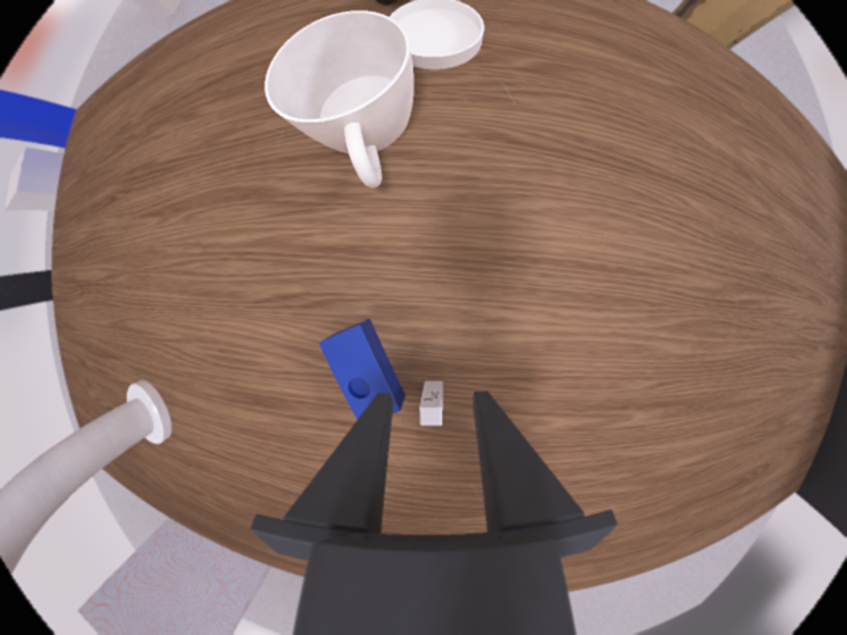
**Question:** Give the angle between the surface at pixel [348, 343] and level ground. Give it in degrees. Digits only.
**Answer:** 0

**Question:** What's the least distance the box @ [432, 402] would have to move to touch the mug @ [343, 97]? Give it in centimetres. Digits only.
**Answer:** 15.0

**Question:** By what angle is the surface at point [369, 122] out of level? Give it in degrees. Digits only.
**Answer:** 88

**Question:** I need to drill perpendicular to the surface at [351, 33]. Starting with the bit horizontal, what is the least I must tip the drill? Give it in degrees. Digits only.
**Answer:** 2

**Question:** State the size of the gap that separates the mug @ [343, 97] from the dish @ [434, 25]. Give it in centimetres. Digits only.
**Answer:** 2.2

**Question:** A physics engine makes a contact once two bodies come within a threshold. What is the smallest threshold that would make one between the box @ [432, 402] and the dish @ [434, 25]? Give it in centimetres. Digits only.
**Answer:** 27.4

